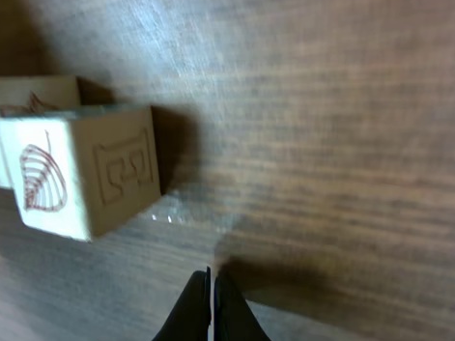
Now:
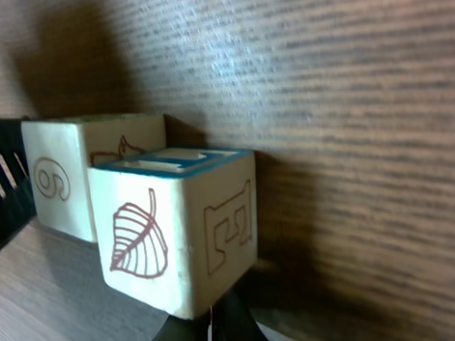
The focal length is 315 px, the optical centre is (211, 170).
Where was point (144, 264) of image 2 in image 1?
[50, 198]
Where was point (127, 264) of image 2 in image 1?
[37, 201]
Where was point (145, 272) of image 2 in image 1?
[51, 205]
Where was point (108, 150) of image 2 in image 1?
[17, 103]
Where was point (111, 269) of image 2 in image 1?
[25, 208]
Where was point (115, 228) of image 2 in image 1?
[22, 169]
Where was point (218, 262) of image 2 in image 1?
[114, 194]
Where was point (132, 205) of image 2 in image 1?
[33, 146]
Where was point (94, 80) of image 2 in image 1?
[12, 49]
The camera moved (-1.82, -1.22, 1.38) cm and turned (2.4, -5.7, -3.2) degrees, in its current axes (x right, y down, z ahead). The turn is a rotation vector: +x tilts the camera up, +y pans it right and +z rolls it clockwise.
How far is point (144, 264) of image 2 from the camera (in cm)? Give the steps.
In image 1: (50, 198)
Lens distortion: small
Corrected for the turn = (50, 198) rotated by (-2.4, 5.7, 3.2) degrees = (86, 202)
Disparity in y = 202 - 264 = -62 px
Pixels from centre = 202 - 170 = 32 px
Depth = (focal length · move down - pixels from centre · move ahead) / disparity = (315 · (-1.22) - 32 · 1.38) / (-62) = (-384.3 - 44.16) / (-62) = -428.46 / (-62) = 6.9 cm
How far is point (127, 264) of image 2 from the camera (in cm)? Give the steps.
In image 1: (37, 201)
Lens distortion: small
Corrected for the turn = (37, 201) rotated by (-2.4, 5.7, 3.2) degrees = (74, 204)
Disparity in y = 204 - 264 = -60 px
Pixels from centre = 204 - 170 = 34 px
Depth = (focal length · move down - pixels from centre · move ahead) / disparity = (315 · (-1.22) - 34 · 1.38) / (-60) = (-384.3 - 46.92) / (-60) = -431.22 / (-60) = 7.2 cm
